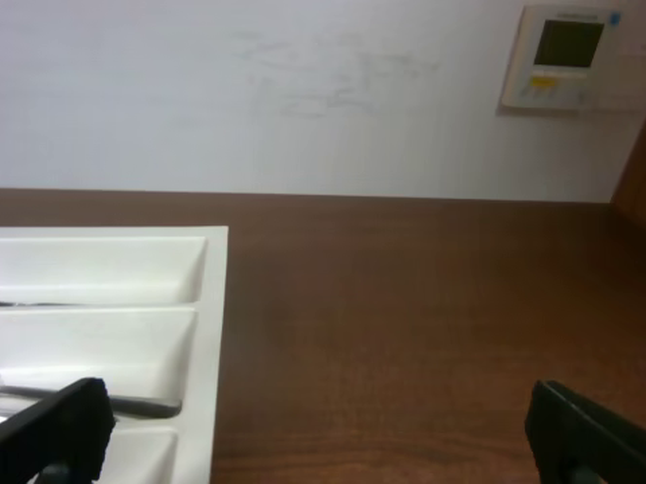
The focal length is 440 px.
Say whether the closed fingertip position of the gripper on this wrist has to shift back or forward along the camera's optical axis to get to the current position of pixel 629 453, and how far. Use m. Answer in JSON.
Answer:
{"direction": "back", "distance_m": 0.030}

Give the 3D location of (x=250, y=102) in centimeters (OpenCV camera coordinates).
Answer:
(-9.3, -18.1, 56.3)

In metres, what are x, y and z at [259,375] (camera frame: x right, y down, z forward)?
(-0.048, 0.101, 0.327)

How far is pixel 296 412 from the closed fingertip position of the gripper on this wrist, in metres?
0.223

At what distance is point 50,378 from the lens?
0.994 ft

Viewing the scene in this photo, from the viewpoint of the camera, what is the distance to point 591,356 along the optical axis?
37.7 cm

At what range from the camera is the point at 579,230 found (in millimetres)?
604

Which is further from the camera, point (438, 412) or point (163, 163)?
point (163, 163)

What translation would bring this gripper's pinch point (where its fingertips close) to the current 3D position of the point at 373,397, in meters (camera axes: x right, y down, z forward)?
(0.039, 0.079, 0.224)

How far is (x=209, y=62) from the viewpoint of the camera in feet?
1.752

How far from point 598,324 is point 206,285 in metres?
0.364

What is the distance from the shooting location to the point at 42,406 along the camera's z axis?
0.076 meters

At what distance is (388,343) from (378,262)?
0.130 m

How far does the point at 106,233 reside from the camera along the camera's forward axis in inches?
15.50

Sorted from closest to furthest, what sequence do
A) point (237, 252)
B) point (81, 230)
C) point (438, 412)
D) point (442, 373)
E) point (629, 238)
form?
point (438, 412), point (442, 373), point (81, 230), point (237, 252), point (629, 238)

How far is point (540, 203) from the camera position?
0.677m

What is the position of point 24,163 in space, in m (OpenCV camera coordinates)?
(-0.392, -0.104, 0.561)

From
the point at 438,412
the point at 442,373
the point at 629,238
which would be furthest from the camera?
the point at 629,238

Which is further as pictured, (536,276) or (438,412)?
(536,276)

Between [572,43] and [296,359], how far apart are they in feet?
1.732

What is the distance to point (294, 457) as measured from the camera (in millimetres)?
271

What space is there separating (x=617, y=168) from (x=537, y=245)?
0.779 ft

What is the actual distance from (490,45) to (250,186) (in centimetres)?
36.5

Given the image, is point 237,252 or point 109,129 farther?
point 109,129

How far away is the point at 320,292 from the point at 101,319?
7.75 inches

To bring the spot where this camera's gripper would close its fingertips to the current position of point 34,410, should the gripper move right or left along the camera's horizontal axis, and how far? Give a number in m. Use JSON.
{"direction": "left", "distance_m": 0.048}

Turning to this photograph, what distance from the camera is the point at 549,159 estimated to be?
646 mm
